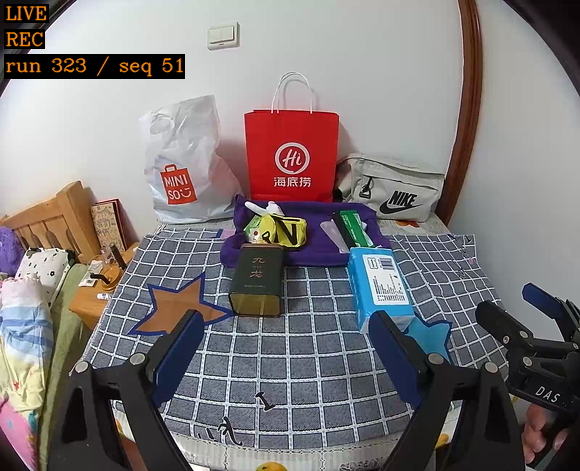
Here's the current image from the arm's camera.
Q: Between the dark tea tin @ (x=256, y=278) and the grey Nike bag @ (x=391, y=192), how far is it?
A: approx 44.8cm
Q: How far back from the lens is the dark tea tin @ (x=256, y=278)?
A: 34.3cm, roughly.
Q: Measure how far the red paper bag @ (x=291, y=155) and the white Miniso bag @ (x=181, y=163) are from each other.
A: That's roughly 26.5cm.
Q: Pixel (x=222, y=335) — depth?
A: Around 32.8cm.
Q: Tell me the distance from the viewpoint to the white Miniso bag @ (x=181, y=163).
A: About 42.7cm from the camera.
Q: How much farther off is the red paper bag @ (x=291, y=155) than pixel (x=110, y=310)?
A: Roughly 18.7cm.
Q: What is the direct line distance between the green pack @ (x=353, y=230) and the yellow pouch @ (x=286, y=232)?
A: They're about 15.5cm apart.
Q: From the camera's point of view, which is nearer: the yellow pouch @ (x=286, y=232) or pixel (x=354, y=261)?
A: Should be pixel (x=354, y=261).
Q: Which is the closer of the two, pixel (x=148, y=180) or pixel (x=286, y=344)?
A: Pixel (x=286, y=344) is closer.
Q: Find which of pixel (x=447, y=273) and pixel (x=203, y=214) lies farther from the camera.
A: It would be pixel (x=203, y=214).
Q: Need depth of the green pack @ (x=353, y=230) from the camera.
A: Estimated at 49.4cm.
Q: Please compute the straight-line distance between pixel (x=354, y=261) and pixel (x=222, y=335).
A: approx 26.2cm
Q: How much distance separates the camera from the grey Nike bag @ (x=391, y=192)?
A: Somewhere near 55.1cm.
